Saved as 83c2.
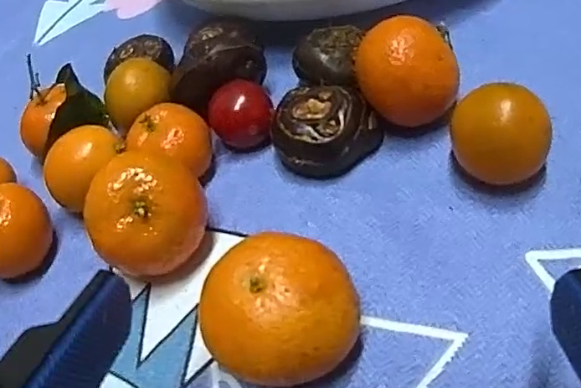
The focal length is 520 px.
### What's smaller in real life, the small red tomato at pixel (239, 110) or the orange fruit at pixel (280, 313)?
small red tomato

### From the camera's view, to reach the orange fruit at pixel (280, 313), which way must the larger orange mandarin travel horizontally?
right

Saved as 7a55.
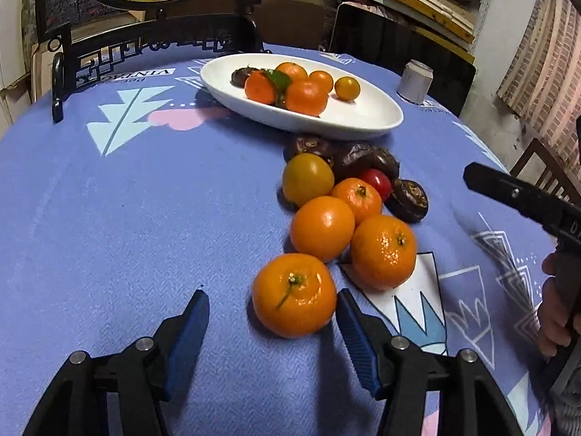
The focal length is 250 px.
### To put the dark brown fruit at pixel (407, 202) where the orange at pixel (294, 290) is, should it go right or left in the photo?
left

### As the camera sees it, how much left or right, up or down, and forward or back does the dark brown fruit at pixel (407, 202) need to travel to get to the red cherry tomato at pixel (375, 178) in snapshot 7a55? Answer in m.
left: 0.029, then up: 0.018, then back: 0.001

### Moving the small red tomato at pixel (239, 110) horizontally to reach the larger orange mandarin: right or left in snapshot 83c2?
left

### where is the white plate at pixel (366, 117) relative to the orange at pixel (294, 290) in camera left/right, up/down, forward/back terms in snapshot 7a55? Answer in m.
right: 0.114, then up: 0.173, then forward: 0.190

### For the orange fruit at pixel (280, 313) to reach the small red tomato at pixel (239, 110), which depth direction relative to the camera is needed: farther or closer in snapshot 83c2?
farther

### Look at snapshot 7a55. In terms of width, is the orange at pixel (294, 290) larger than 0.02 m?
yes

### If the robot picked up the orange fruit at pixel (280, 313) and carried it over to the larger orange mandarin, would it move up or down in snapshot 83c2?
up

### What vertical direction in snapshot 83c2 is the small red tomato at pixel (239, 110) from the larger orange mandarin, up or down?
up

